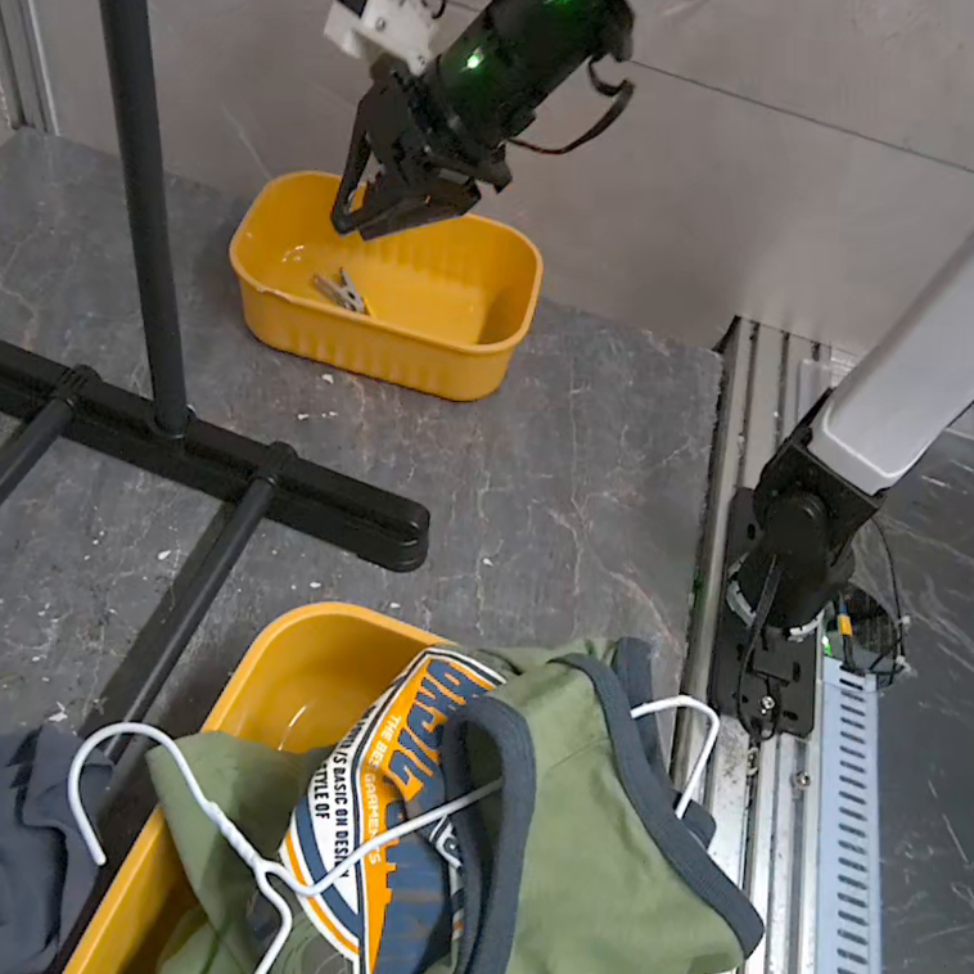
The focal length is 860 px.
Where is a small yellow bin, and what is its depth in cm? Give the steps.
Location: (449, 282)
Endpoints: (231, 243), (528, 325)
Apparent span = sqrt((528 - 231)**2 + (325 - 243)**2) = 308 px
Physical span ~ 25.9 cm
Distance = focal length * physical span / apparent span = 860 * 25.9 / 308 = 72.3 cm
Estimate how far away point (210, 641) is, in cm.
56.3
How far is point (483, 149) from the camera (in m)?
0.514
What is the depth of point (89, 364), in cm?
68.2
